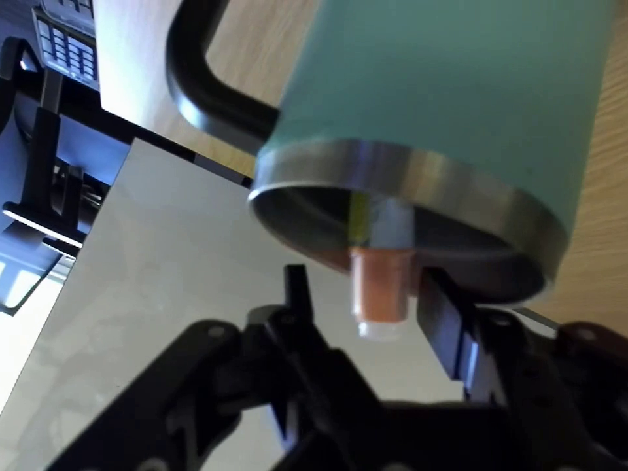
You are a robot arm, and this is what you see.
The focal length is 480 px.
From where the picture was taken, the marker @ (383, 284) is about six inches away.
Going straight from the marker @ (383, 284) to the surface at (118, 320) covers nineteen inches.
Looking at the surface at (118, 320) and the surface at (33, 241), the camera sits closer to the surface at (118, 320).
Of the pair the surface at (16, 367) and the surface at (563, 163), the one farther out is the surface at (16, 367).
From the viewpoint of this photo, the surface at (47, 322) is twenty inches away.
